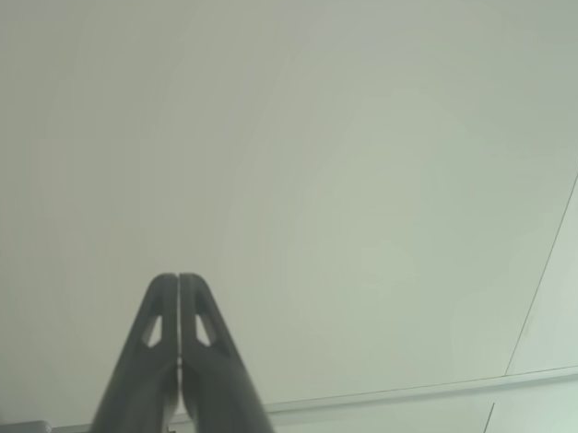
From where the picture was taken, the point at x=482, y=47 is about 73.2 centimetres away.
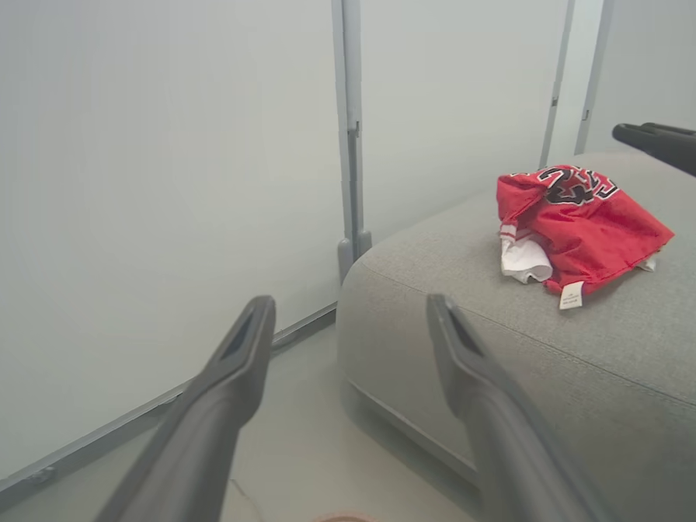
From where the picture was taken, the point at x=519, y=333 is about 41.9 centimetres away.
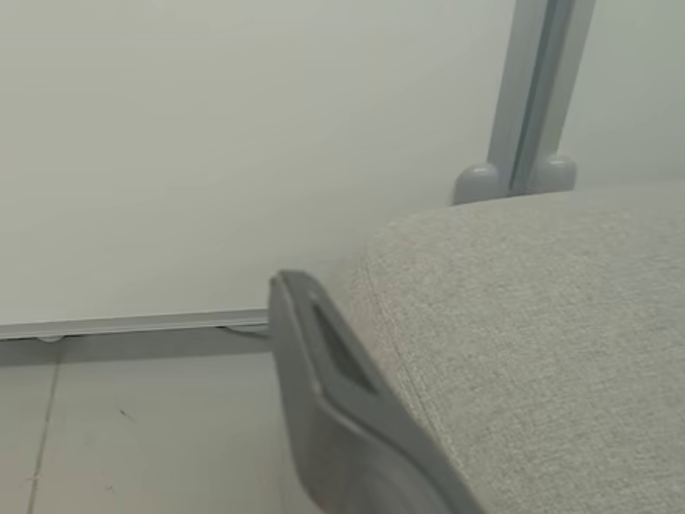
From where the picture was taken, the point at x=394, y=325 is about 40.6 centimetres away.
